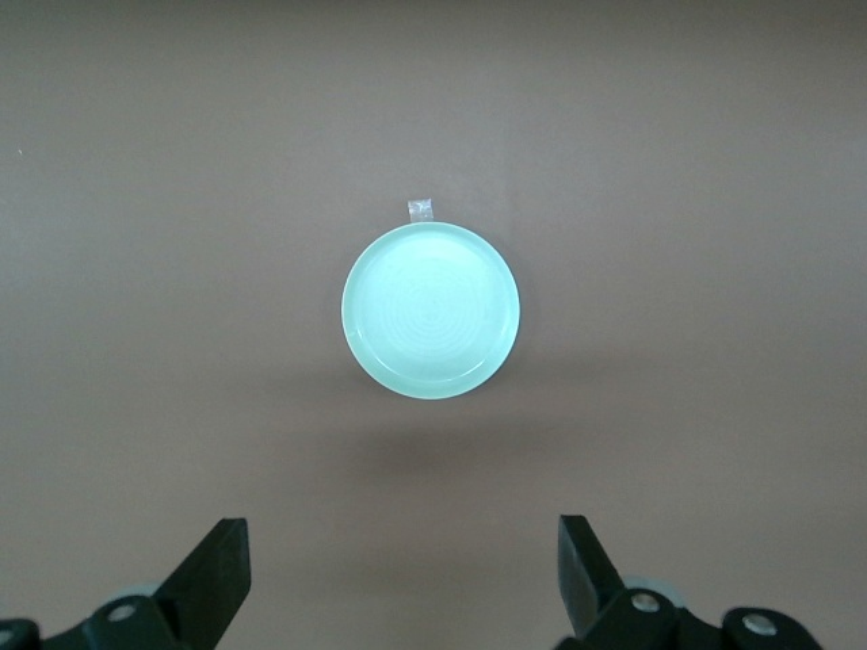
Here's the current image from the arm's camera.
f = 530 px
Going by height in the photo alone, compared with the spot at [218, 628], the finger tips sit higher.
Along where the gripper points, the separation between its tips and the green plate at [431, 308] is 40 centimeters.
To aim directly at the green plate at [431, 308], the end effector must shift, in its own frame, up.
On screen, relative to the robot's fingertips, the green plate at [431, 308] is higher.
